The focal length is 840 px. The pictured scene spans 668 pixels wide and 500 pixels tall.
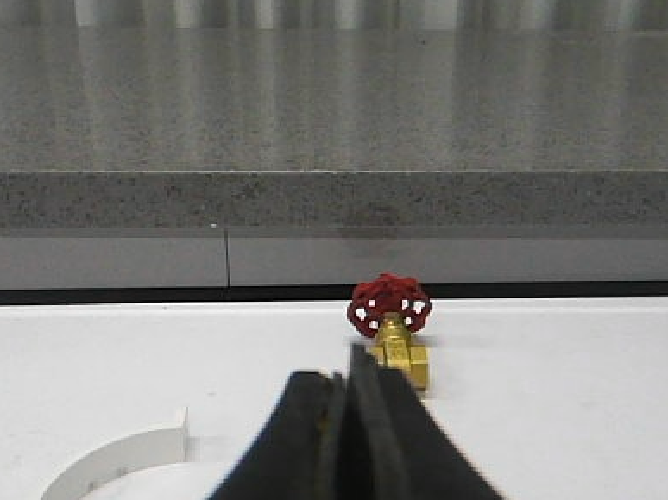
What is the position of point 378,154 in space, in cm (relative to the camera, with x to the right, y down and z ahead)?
(3.2, -6.7, 59.2)

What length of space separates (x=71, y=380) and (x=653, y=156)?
412 mm

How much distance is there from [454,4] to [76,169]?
64.0 cm

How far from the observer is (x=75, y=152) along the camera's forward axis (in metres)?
0.59

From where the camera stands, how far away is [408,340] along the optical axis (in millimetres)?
498

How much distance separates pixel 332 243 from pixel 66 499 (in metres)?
0.25

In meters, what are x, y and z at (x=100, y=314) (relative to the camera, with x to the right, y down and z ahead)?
(-0.158, 0.044, 0.577)

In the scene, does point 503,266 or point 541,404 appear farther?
point 503,266

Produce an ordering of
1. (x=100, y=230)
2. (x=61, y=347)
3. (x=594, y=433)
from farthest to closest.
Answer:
1. (x=100, y=230)
2. (x=61, y=347)
3. (x=594, y=433)

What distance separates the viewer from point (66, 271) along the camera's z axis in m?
0.59

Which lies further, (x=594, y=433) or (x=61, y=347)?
(x=61, y=347)

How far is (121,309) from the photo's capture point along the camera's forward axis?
58.2 centimetres

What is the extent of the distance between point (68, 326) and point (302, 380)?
47.7 cm

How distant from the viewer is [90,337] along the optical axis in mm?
549

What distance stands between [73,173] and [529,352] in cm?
31.2

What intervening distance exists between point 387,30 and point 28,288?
2.092ft

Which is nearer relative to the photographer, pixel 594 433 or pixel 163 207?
pixel 594 433

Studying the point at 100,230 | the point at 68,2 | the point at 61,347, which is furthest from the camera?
the point at 68,2

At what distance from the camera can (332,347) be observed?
0.54 m

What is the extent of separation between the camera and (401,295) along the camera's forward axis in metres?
0.52

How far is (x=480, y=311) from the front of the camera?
58.1 cm

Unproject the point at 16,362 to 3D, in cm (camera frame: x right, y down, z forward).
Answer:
(-19.3, 6.8, 52.1)

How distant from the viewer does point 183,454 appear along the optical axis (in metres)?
0.43
